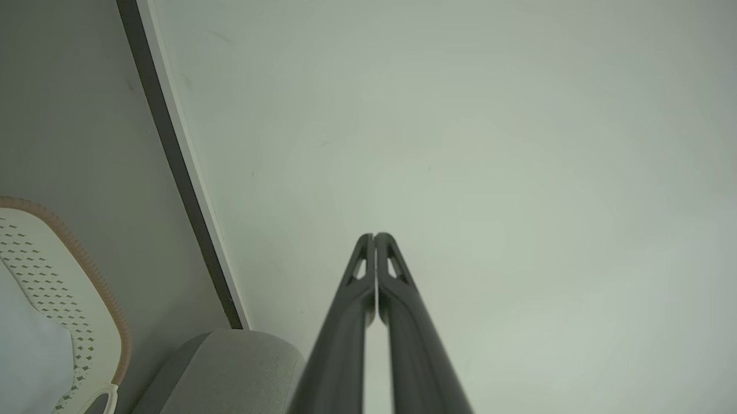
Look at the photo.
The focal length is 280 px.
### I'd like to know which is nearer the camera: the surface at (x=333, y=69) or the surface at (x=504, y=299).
surface at (x=333, y=69)

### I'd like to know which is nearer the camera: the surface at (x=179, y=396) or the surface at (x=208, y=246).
surface at (x=179, y=396)

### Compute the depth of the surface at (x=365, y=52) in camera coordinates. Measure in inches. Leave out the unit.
20.9

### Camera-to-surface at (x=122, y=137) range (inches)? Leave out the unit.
21.0

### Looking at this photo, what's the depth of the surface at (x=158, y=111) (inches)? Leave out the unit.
23.4

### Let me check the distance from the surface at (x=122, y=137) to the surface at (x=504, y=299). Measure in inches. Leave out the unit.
40.6

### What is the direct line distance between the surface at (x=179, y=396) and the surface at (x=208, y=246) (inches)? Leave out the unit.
14.8

